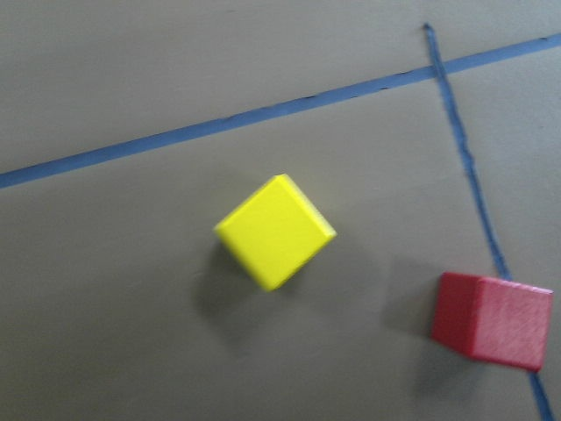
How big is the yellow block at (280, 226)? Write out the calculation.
True span ~ 5.5 cm
Edges: (241, 261), (311, 201)
Span in the image = sqrt((311 - 241)**2 + (261 - 201)**2) = 92 px
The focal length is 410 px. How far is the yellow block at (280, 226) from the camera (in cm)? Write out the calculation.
Depth = focal length * true span / span in the image = 410 * 5.5 / 92 = 24.5 cm
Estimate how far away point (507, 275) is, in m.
0.302
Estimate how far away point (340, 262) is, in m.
0.292
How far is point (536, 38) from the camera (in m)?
0.325
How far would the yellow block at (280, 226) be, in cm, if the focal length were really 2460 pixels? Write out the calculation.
Depth = focal length * true span / span in the image = 2460 * 5.5 / 92 = 147.1 cm
